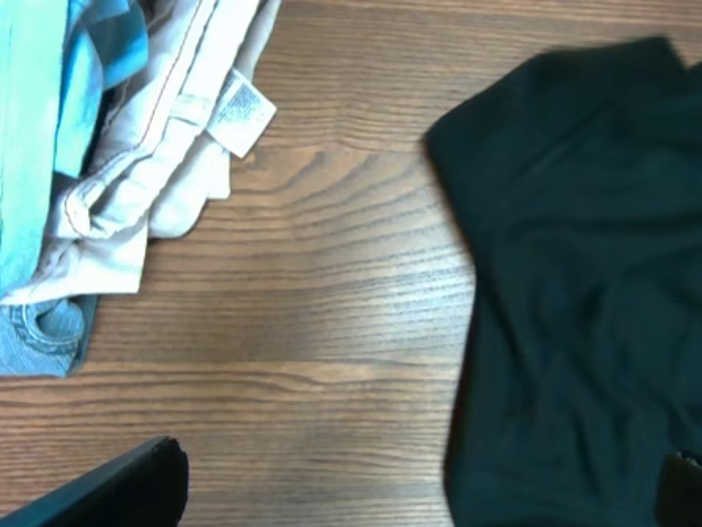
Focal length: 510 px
Distance from the claw tips to the black fabric at (693,202) is estimated at 12 inches.
